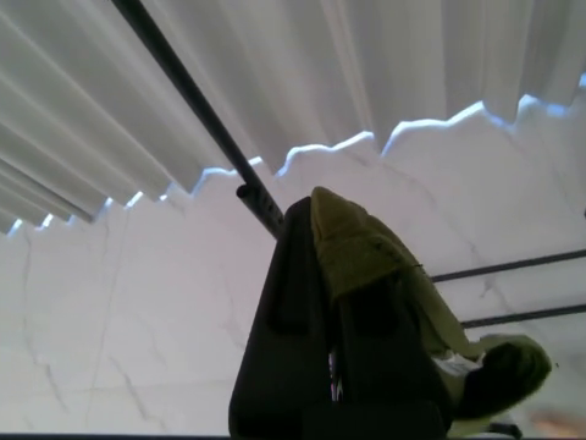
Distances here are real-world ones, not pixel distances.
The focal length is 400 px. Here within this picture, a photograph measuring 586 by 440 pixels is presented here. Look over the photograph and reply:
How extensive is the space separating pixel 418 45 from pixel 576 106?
58.2 cm

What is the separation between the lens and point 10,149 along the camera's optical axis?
1.39 meters

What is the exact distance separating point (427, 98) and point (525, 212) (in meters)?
0.47

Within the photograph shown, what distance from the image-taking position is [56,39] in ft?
3.42

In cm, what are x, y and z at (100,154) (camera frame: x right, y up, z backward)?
(-69.7, 23.7, -141.3)

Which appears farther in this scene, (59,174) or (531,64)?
(59,174)

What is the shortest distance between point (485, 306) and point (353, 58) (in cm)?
78.3

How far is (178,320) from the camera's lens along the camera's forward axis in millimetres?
1368

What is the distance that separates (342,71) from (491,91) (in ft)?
1.61

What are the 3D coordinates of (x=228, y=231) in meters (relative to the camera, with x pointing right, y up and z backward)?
(-0.239, -0.044, -1.483)

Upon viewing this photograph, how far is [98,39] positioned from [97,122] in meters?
0.33

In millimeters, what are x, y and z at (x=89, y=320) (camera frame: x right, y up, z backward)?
(-779, -387, -1489)

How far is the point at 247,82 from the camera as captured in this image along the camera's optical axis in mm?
1234

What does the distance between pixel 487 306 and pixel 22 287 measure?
180.9 centimetres

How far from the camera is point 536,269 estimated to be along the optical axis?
1091mm

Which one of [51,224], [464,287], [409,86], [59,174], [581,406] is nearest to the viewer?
[581,406]

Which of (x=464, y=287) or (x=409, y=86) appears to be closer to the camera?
(x=464, y=287)

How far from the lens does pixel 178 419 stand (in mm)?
1190

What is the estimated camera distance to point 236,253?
1.43 metres

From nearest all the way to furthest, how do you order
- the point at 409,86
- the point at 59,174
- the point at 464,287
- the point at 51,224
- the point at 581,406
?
1. the point at 581,406
2. the point at 464,287
3. the point at 409,86
4. the point at 59,174
5. the point at 51,224

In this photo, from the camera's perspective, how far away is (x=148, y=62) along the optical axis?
1.11 meters

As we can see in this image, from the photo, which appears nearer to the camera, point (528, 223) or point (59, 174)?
point (528, 223)

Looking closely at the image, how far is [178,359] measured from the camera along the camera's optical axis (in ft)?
4.25
